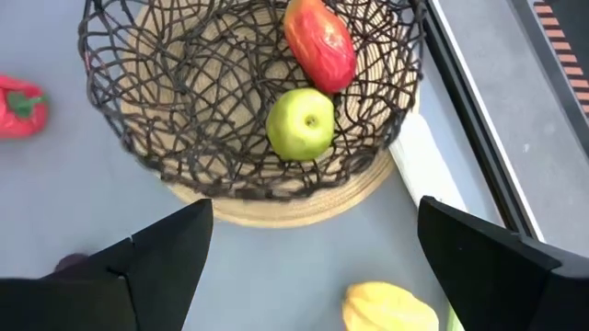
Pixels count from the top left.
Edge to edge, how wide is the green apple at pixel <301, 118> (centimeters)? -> 6.9 centimeters
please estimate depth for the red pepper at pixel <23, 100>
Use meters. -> 0.310 meters
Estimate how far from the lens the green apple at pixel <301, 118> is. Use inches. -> 11.4 inches
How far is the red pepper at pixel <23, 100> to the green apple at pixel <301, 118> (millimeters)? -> 292 millimeters
